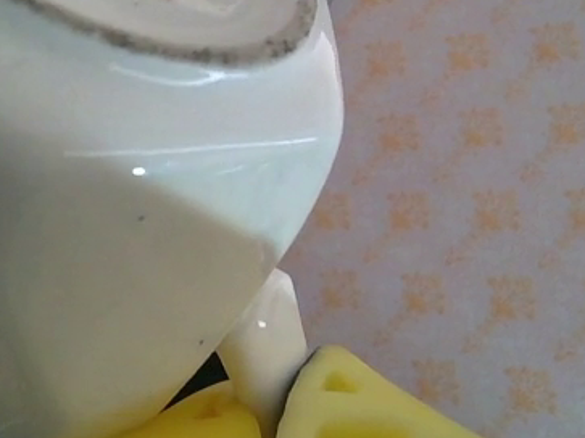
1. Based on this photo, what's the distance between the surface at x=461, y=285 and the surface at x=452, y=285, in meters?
0.010 meters
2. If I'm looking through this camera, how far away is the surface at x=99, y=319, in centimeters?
6.9 centimeters
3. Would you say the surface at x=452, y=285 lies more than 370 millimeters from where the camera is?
yep
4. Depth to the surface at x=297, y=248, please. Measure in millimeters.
773 millimeters
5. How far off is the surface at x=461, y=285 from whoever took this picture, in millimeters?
708 millimeters
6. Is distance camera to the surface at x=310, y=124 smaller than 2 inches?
nope
